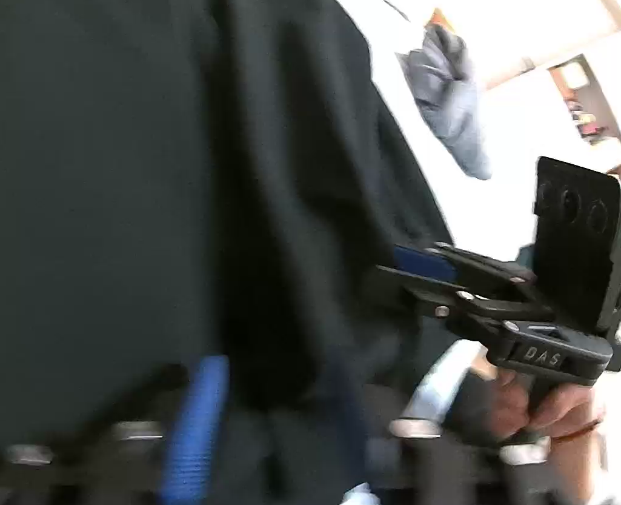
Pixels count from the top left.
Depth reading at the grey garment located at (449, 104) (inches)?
roughly 20.1 in
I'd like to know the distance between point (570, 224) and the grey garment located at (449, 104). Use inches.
roughly 16.0 in
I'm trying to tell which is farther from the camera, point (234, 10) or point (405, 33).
point (405, 33)
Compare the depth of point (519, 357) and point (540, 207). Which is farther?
point (540, 207)
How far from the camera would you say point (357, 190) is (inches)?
roughly 7.0 in
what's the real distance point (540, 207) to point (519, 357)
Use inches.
roughly 4.0 in
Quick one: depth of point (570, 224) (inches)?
roughly 6.6 in
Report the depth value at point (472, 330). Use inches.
roughly 6.2 in
